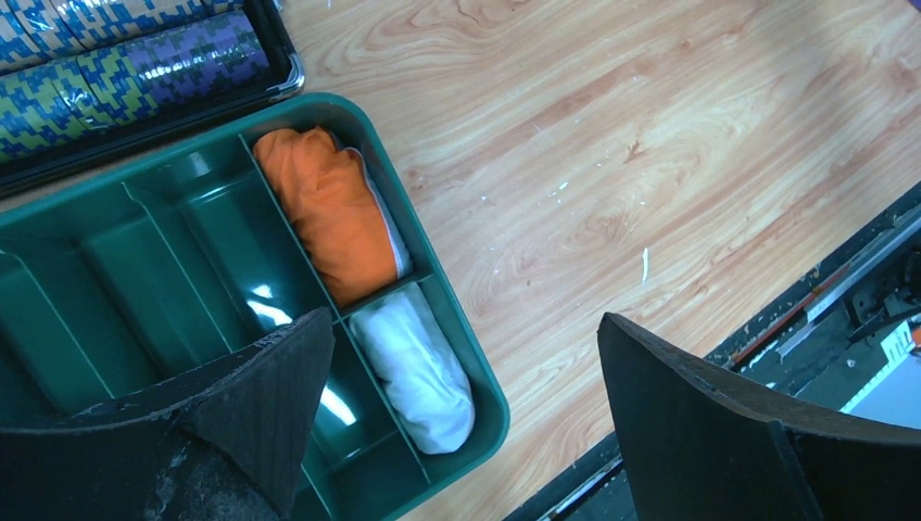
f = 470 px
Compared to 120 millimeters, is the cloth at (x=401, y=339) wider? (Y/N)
N
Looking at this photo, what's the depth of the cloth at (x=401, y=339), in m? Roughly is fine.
0.30
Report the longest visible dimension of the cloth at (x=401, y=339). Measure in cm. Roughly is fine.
11
